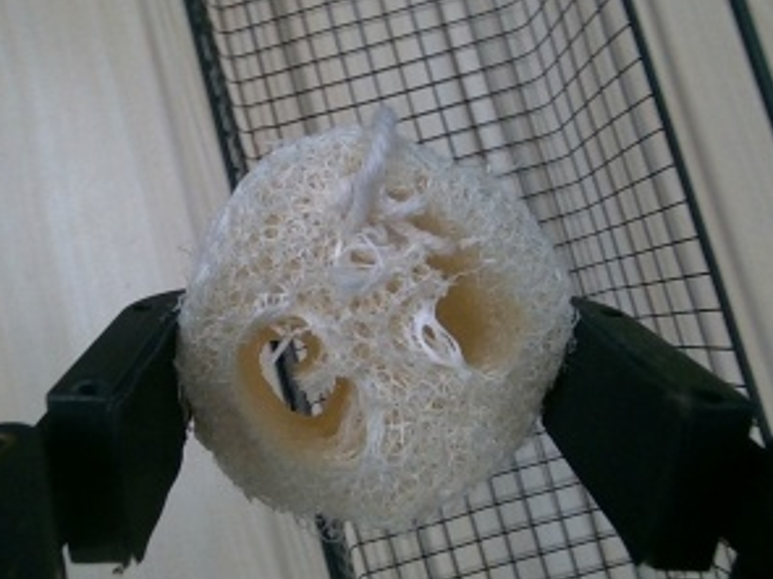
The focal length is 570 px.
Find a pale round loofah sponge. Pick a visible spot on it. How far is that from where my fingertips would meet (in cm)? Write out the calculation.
Where the fingertips would meet: pixel (356, 318), depth ≈ 11.2 cm
Pale round loofah sponge: pixel (378, 263), depth ≈ 7.0 cm
Ahead = object depth − fingertip depth = 7.0 − 11.2 = -4.2 cm
Right of the fingertips ≈ 0.0 cm
Down from the fingertips ≈ -0.9 cm
Total distance = √(ahead² + right² + down²) = √((-4.2)² + 0.0² + (-0.9)²) = 4.3 cm
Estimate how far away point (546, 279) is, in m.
0.074
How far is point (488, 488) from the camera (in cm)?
25.7
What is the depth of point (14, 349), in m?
0.271
